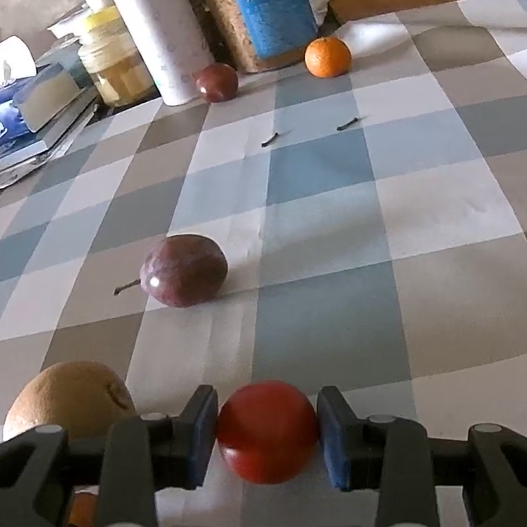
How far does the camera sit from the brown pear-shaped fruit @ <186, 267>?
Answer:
23.1 cm
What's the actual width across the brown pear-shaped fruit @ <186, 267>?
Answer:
3.9 cm
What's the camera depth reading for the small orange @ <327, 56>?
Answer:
37.1 cm
